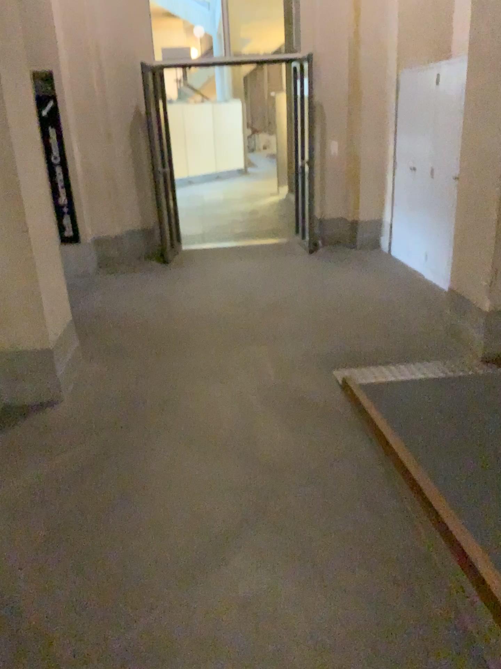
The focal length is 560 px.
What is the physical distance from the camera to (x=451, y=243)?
3852 mm

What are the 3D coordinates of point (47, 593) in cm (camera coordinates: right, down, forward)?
(-73, 95, 201)

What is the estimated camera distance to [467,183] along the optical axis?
3.60m

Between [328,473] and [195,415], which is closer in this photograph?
[328,473]

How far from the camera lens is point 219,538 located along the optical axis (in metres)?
2.24

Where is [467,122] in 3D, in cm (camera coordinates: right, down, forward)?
(136, -128, 351)

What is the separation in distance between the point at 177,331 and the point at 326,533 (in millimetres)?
2560

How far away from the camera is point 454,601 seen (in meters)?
1.88

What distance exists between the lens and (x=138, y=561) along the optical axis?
213 cm

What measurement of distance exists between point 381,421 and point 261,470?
0.64 metres

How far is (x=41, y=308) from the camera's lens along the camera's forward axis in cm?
327

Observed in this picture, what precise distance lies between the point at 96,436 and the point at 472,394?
2.11m

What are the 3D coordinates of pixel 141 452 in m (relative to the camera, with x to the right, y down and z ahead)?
(-0.55, 0.64, 2.87)

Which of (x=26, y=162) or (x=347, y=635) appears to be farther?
(x=26, y=162)

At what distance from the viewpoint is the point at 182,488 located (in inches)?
101

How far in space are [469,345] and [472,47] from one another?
1849 mm

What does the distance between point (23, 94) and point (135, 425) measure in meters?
1.87

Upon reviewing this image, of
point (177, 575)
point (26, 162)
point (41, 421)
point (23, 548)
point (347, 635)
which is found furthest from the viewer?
point (41, 421)

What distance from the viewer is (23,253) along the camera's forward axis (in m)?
3.12

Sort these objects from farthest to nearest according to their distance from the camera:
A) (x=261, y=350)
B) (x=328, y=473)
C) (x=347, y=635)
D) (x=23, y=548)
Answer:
(x=261, y=350) → (x=328, y=473) → (x=23, y=548) → (x=347, y=635)

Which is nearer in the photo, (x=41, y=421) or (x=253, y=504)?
(x=253, y=504)

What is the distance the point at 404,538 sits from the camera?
2195 millimetres

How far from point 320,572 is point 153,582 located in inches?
24.0
